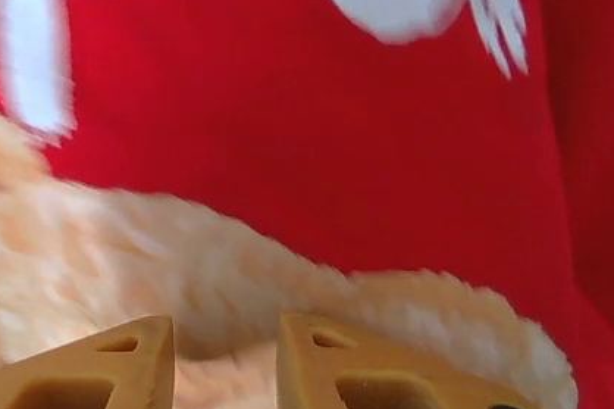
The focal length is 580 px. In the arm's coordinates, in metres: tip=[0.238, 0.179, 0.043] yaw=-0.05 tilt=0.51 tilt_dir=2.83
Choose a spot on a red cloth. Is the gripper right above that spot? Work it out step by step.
Red cloth: pixel (373, 136)
Going straight down, the gripper lands at: (237, 327)
Gap right in the image ≈ 0.018 m
Gap up in the image ≈ 0.035 m
Image right, in the arm's axes = (cos(yaw), sin(yaw)) = (cos(-0.05), sin(-0.05)) = (0.999, -0.050)
Image up, in the arm's axes = (-sin(yaw), cos(yaw)) = (0.050, 0.999)
Move = gap right × image right + gap up × image up = 0.018 × (0.999, -0.050) + 0.035 × (0.050, 0.999) = (0.020, 0.034) m
Goal = tip + move = (0.238, 0.179) + (0.020, 0.034) = (0.258, 0.213) m
Length of the move = √(0.020² + 0.034²) = 0.039 m
Lined up (within 0.02 m)? 0.039 ≥ 0.02, so no
